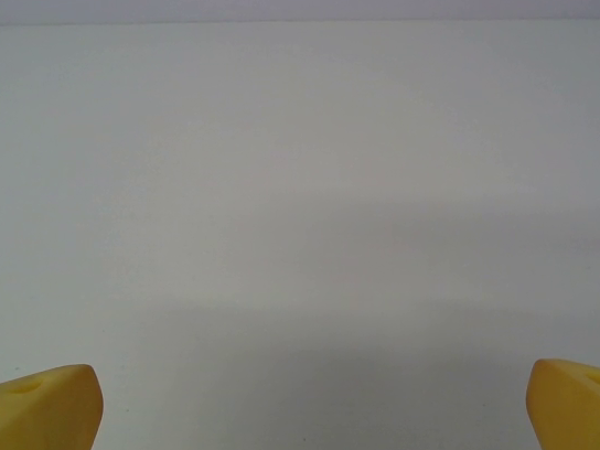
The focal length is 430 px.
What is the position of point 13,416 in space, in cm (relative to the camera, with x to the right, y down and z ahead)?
(-4.7, 3.1, 7.1)

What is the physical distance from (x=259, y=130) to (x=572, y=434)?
0.828 feet

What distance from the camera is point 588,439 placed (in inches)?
2.97

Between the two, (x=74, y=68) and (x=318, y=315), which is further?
(x=74, y=68)

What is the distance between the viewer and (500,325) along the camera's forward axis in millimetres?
190

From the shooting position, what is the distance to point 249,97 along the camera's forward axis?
0.325m

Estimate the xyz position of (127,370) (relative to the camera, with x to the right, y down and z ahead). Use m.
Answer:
(-0.074, 0.062, 0.185)

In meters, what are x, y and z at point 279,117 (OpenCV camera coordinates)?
(-0.014, -0.076, 0.305)

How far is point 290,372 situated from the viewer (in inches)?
7.11

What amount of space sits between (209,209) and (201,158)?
0.047m

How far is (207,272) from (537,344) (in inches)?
6.10

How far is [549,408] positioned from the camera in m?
0.087

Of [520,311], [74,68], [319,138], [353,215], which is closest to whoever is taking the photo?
[520,311]

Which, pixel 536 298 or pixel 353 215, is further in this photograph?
pixel 353 215

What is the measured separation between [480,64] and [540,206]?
0.520 ft

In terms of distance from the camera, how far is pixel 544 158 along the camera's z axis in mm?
263

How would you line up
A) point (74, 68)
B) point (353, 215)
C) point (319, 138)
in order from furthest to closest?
1. point (74, 68)
2. point (319, 138)
3. point (353, 215)

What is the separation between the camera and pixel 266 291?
0.208 meters

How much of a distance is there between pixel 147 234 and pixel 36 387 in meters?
0.162

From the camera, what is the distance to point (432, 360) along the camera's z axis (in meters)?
0.181

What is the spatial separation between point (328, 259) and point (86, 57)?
1.030 feet

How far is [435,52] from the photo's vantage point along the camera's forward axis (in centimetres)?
35.9

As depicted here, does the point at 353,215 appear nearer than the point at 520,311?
No
